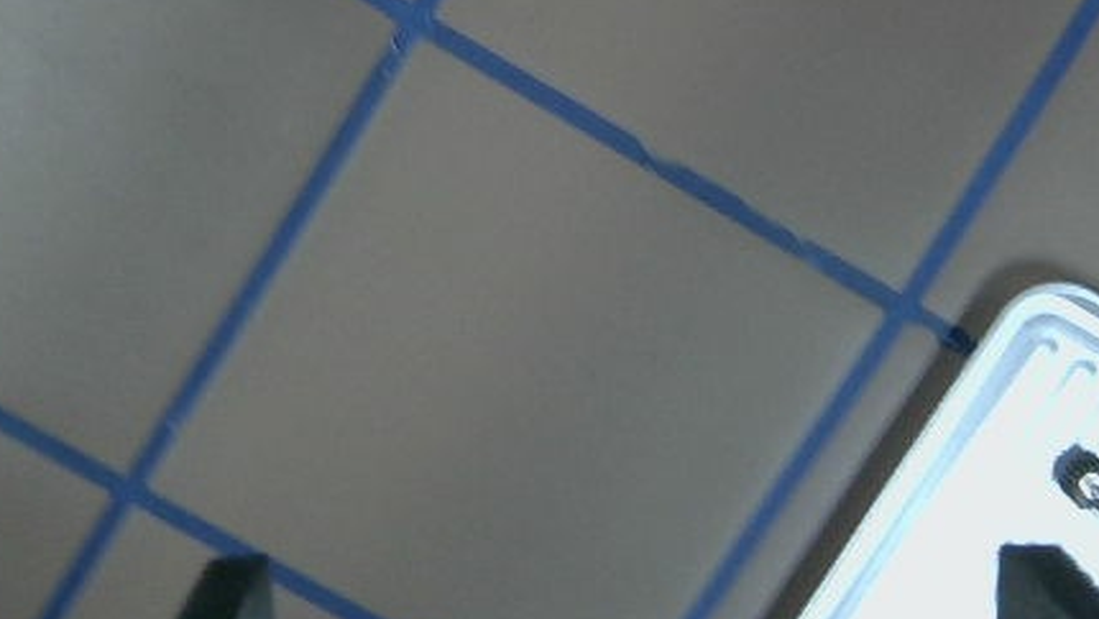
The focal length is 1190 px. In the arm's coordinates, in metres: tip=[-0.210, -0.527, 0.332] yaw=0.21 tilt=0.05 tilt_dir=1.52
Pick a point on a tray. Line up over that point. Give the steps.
Tray: at (944, 615)
Where the gripper would land: (561, 236)
Gap right in the picture ≈ 0.162 m
Gap up in the picture ≈ -0.170 m
Picture right, in the arm's axes = (cos(yaw), sin(yaw)) = (cos(0.21), sin(0.21)) = (0.978, 0.208)
Picture up, in the arm's axes = (-sin(yaw), cos(yaw)) = (-0.208, 0.978)
Move = gap right × picture right + gap up × picture up = 0.162 × (0.978, 0.208) + (-0.170) × (-0.208, 0.978) = (0.194, -0.133) m
Target = tip + move = (-0.210, -0.527) + (0.194, -0.133) = (-0.016, -0.660) m
Distance to move = √(0.194² + (-0.133)²) = 0.235 m
Lined up to begin with (within 0.02 m)? 0.235 ≥ 0.02, so no
